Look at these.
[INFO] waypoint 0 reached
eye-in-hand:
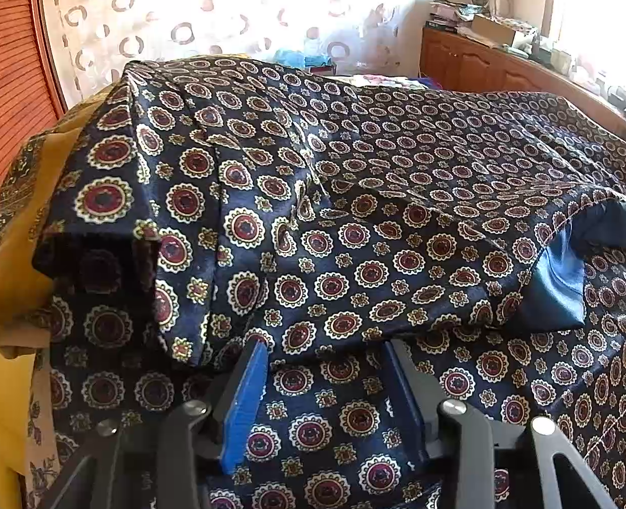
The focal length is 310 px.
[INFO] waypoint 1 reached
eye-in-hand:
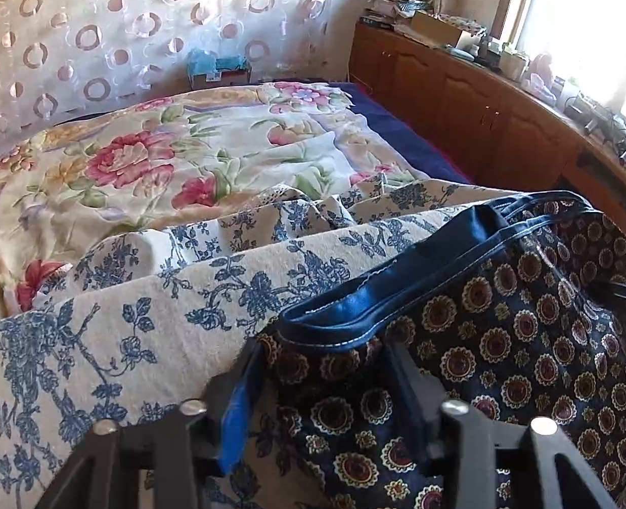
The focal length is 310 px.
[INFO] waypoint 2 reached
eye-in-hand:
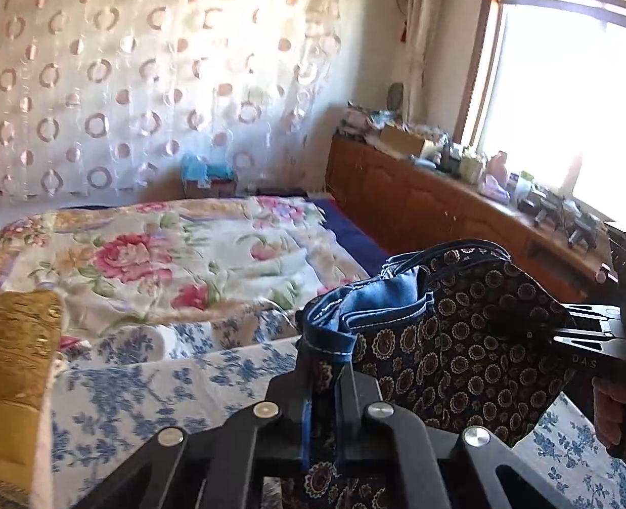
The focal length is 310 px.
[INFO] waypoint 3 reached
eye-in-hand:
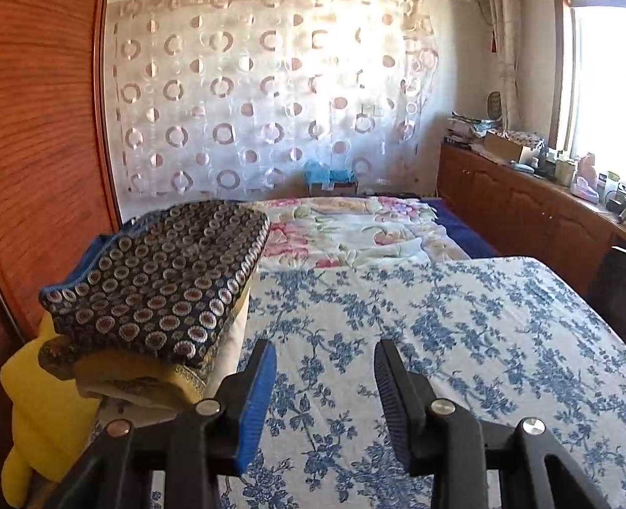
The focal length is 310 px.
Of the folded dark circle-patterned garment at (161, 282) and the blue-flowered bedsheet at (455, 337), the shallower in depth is the folded dark circle-patterned garment.
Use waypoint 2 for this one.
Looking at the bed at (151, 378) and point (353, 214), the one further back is point (353, 214).
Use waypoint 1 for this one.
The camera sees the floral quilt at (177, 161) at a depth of 0.674 m.
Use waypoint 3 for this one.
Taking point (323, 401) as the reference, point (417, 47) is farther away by 1.464 m.
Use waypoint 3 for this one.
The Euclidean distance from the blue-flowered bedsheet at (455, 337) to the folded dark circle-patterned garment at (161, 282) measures 0.318 m.
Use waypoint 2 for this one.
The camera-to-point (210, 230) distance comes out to 1.035 m.
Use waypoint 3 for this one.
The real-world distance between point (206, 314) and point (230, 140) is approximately 1.854 m.
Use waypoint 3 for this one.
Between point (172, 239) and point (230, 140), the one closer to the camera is point (172, 239).
